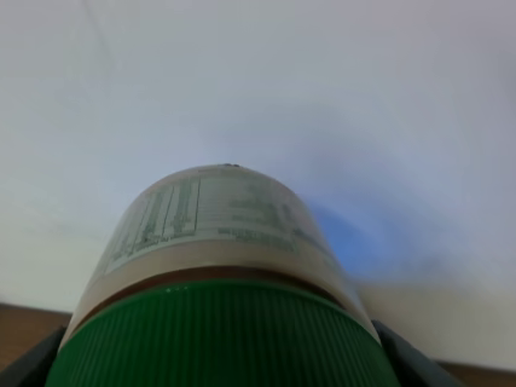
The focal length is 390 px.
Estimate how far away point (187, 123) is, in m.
0.202
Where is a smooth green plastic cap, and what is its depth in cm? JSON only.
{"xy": [213, 356], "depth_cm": 5.1}
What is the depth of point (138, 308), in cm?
6.1
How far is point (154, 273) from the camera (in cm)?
6.7
